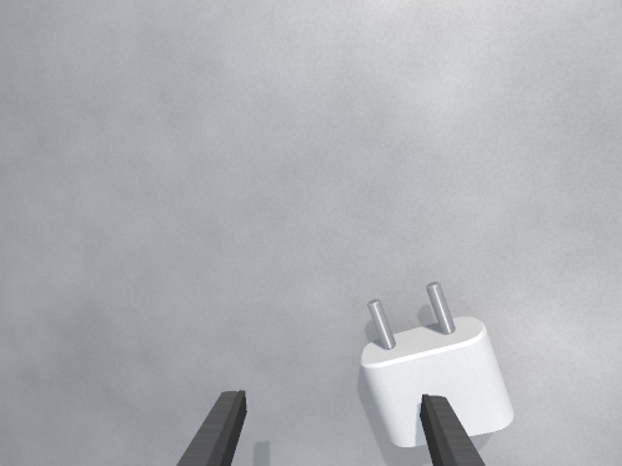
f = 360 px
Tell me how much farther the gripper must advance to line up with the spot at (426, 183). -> Close to 32 mm.
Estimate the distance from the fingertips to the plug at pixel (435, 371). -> I'd put it at 31 mm.
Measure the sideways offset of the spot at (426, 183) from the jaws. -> 29 mm to the right or so.
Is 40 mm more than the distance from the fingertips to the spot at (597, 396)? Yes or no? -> no
